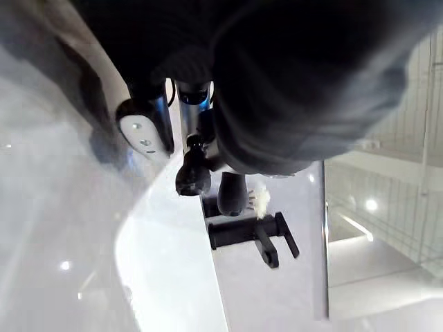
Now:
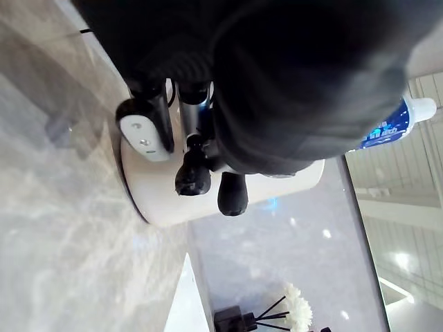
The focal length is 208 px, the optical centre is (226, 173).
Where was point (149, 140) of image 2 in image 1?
on the gripper
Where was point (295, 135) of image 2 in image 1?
on the gripper
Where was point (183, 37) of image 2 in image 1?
on the gripper
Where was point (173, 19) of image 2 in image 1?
on the gripper
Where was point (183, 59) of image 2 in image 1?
on the gripper
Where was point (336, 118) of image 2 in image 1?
on the gripper
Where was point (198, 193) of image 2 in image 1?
on the gripper
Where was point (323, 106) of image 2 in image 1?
on the gripper
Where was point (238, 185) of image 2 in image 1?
on the gripper
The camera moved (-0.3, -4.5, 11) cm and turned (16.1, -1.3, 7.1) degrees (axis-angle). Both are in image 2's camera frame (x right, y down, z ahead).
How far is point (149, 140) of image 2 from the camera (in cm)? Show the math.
Match in image 1: it moves with the camera, so can't triangulate
Estimated depth ≈ 10.2 cm
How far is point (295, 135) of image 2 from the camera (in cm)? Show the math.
Match in image 1: it moves with the camera, so can't triangulate
Estimated depth ≈ 5.5 cm
